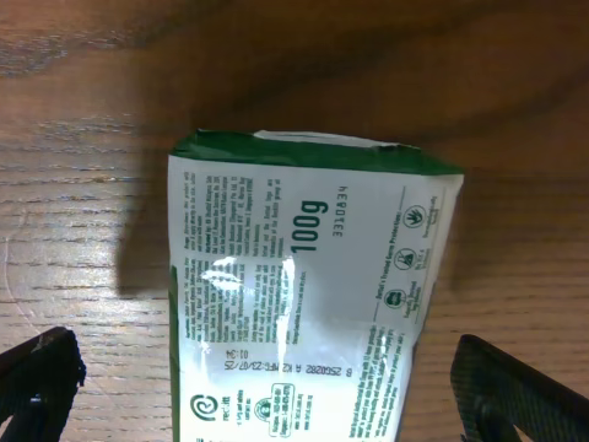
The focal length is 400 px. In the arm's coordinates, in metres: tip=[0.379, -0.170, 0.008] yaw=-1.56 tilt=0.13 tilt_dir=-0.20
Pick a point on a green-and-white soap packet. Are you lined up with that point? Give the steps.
Green-and-white soap packet: at (300, 306)
Spot straight below the gripper: (259, 365)
Gap right in the image ≈ 0.007 m
Gap up in the image ≈ 0.021 m
Image right, in the arm's axes = (cos(yaw), sin(yaw)) = (cos(-1.56), sin(-1.56)) = (0.011, -1.000)
Image up, in the arm's axes = (-sin(yaw), cos(yaw)) = (1.000, 0.011)
Move = gap right × image right + gap up × image up = 0.007 × (0.011, -1.000) + 0.021 × (1.000, 0.011) = (0.021, -0.007) m
New position = tip + move = (0.379, -0.170) + (0.021, -0.007) = (0.400, -0.177) m
Length of the move = √(0.021² + (-0.007)²) = 0.022 m
Lined up (within 0.02 m)? 0.022 ≥ 0.02, so no
